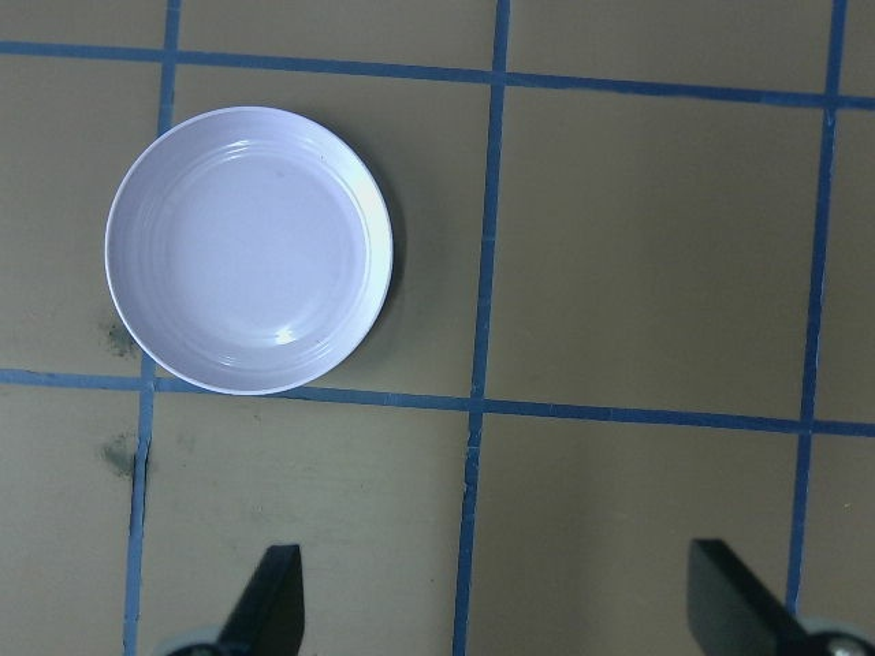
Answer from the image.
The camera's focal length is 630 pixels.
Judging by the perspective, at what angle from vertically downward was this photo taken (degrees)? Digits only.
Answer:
1
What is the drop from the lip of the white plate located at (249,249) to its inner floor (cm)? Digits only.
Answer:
2.2
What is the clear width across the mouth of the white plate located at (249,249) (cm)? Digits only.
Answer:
18.8
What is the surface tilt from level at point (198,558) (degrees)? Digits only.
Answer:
0
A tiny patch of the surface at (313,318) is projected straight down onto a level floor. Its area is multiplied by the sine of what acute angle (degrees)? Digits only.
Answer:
85
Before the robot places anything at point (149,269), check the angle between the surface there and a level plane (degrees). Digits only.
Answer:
27
